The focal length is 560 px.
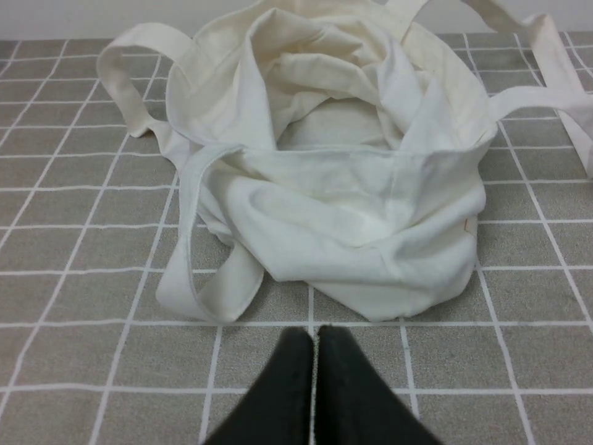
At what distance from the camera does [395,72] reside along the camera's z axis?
14.45 inches

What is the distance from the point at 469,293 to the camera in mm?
301

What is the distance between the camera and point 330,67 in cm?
40.9

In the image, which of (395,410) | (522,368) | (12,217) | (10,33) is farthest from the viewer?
(10,33)

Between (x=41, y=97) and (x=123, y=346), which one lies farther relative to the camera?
(x=41, y=97)

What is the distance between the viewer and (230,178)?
0.948 feet

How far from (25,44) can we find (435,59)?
16.07 inches

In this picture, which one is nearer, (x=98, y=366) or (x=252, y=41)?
(x=98, y=366)

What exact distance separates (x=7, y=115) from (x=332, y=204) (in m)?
0.314

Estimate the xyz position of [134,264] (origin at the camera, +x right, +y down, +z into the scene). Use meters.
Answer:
(-0.094, 0.025, 0.327)

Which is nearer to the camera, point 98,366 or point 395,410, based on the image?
point 395,410

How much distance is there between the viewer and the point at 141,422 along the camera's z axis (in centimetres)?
25.2

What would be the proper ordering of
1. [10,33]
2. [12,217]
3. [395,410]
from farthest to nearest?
1. [10,33]
2. [12,217]
3. [395,410]

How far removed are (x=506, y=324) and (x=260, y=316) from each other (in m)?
0.127

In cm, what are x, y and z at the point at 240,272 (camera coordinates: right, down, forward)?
(-2.9, 2.6, 28.9)

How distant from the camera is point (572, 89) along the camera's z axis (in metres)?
0.443

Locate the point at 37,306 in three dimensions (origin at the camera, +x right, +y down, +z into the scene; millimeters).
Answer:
(-141, 46, 306)

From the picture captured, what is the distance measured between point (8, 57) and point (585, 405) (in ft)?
1.791

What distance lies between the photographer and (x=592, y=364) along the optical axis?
26.7 centimetres

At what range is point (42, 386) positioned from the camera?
26.8 cm

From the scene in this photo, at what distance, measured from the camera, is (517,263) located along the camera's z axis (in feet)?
1.041

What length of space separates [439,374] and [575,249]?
0.126 metres

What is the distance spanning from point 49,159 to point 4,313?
145mm
